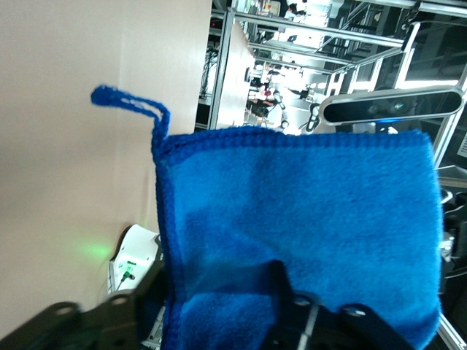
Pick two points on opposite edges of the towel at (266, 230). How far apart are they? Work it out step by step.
True size ≈ 14.0 cm
Edge pixels: (160, 230), (441, 230)
Size in the image = 441 − 160 = 281 px
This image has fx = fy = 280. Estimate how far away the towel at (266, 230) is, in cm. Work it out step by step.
Depth = focal length × true size ÷ size in the image = 280 × 14.0 ÷ 281 = 14.0 cm
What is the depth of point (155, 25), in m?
0.752
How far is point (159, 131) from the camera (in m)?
0.129
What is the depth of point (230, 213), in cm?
14.3
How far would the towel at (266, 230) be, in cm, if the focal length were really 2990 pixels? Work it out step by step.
Depth = focal length × true size ÷ size in the image = 2990 × 14.0 ÷ 281 = 149.0 cm
